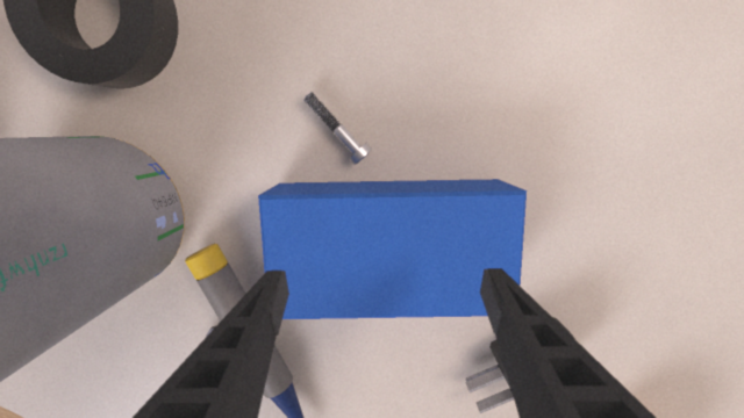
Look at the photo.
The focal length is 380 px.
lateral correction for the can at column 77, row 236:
left
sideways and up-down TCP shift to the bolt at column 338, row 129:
left 18 mm, up 20 mm
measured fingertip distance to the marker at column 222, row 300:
100 mm
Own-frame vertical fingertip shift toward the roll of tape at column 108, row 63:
up
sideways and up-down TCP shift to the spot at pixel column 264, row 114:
left 53 mm, up 23 mm
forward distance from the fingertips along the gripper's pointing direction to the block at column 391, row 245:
35 mm
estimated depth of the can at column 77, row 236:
115 mm
